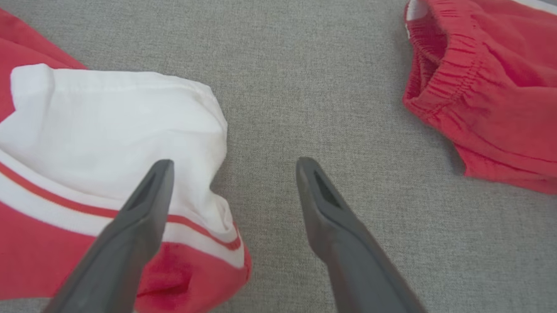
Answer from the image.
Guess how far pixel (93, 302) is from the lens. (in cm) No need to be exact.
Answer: about 6 centimetres
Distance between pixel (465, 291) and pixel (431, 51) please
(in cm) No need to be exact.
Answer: about 14 centimetres
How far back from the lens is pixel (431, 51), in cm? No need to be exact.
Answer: about 20 centimetres
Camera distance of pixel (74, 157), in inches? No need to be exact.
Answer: about 6 inches
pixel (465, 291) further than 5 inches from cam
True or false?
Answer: true
